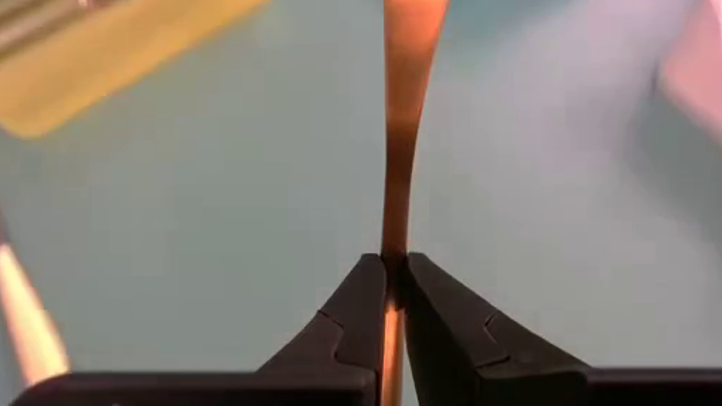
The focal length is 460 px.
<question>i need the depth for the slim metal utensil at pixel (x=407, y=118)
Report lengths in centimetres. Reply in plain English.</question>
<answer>The slim metal utensil at pixel (x=407, y=118) appears at a camera distance of 8.9 centimetres.</answer>
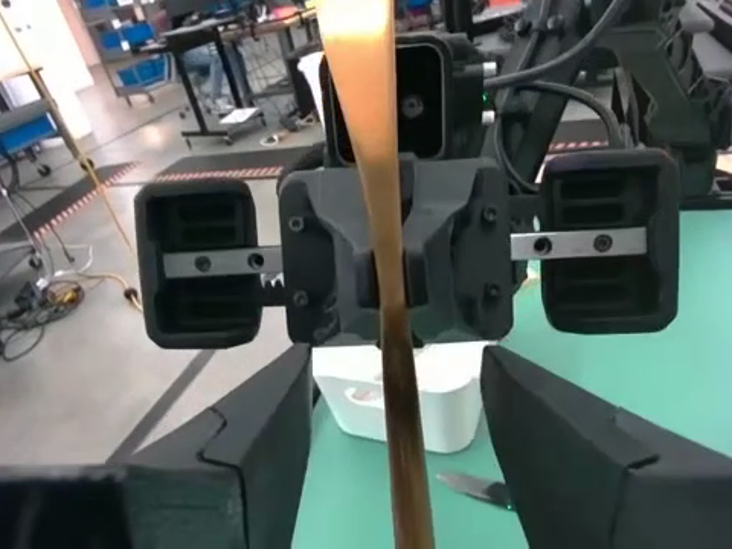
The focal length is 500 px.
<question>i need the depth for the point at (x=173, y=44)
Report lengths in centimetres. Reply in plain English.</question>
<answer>The point at (x=173, y=44) appears at a camera distance of 391.4 centimetres.</answer>
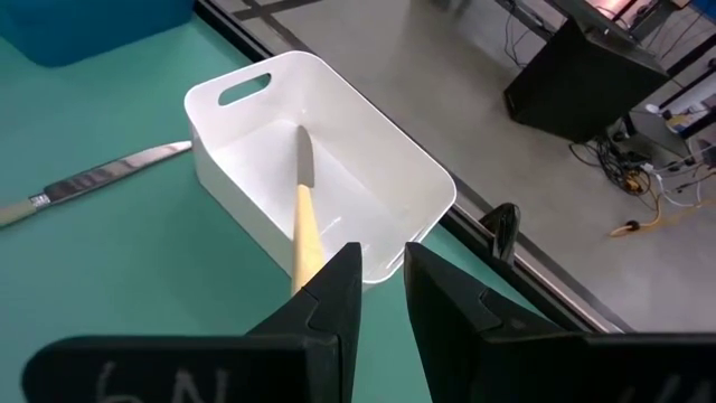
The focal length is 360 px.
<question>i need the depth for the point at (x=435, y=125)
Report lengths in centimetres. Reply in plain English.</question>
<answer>The point at (x=435, y=125) appears at a camera distance of 189.2 centimetres.</answer>
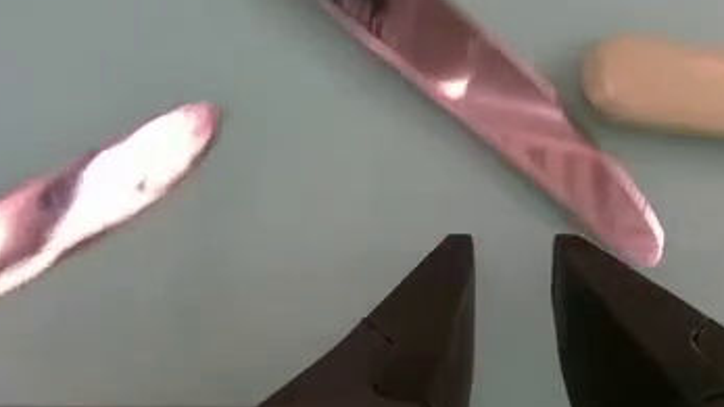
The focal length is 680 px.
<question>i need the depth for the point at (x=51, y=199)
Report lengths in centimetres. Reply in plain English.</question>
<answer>The point at (x=51, y=199) appears at a camera distance of 13.5 centimetres.</answer>
